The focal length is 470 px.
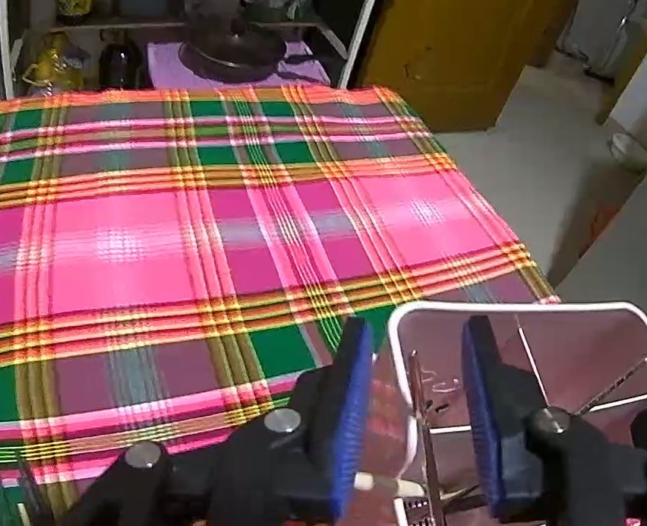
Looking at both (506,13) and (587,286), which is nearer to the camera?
(587,286)

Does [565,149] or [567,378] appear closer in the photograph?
[567,378]

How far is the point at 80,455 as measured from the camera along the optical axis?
232 mm

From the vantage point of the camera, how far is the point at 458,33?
4.786 ft

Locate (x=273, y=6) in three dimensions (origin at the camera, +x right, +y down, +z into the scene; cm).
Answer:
(-19.0, -81.0, 134.2)

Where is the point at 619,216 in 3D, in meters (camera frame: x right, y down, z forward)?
(0.718, -0.102, 0.976)

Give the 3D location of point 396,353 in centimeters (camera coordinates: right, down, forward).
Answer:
(2.6, 3.3, 16.7)

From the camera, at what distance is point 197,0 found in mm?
1235

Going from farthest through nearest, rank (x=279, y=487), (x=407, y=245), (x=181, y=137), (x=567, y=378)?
(x=181, y=137) > (x=407, y=245) > (x=567, y=378) > (x=279, y=487)

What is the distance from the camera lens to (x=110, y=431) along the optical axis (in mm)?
246

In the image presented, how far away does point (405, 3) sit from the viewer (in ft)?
4.193

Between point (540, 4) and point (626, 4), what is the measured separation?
2.196 metres

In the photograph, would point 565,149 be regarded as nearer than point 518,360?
No

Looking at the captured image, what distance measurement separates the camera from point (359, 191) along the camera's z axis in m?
0.432

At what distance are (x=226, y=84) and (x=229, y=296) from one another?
3.313 feet

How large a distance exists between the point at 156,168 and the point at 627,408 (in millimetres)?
392

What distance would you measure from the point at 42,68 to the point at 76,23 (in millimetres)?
163

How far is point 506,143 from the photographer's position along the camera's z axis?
1.970m

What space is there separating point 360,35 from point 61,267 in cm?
118.1

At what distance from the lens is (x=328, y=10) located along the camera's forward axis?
1.408 m

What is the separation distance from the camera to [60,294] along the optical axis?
0.286 meters

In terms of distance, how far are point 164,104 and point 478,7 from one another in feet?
4.528

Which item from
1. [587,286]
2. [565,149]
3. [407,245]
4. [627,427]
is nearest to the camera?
[627,427]
